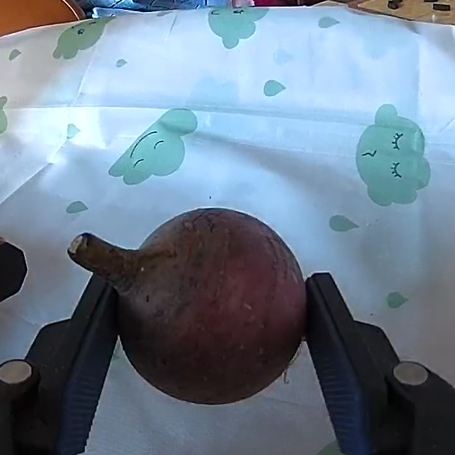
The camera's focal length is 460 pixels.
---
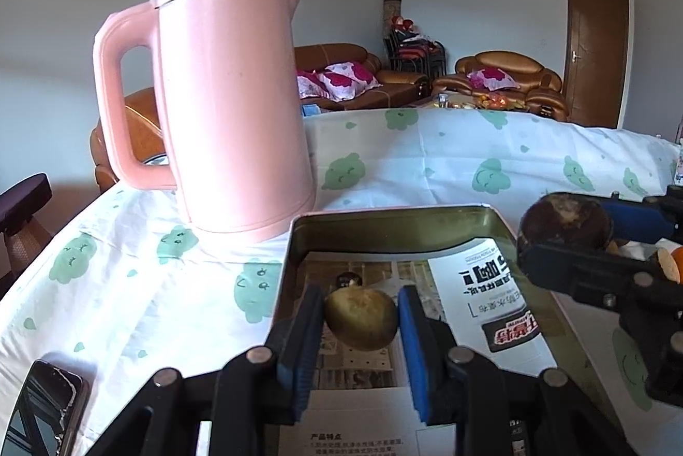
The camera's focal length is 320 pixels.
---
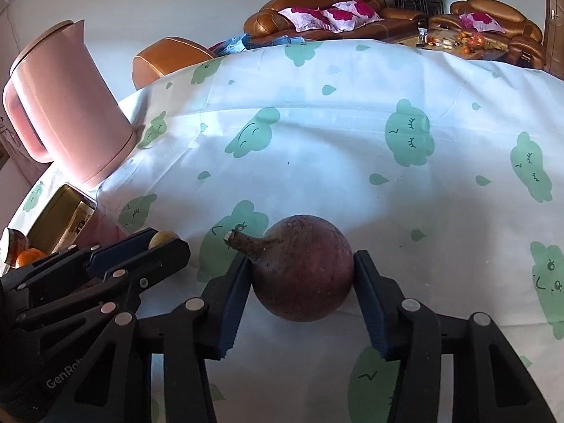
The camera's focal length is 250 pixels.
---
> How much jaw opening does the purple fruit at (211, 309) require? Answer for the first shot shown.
1.8 inches, roughly.
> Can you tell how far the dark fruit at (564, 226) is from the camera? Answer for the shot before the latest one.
It's 4.1 inches away.
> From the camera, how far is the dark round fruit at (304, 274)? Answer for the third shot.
It's about 3.7 inches away.
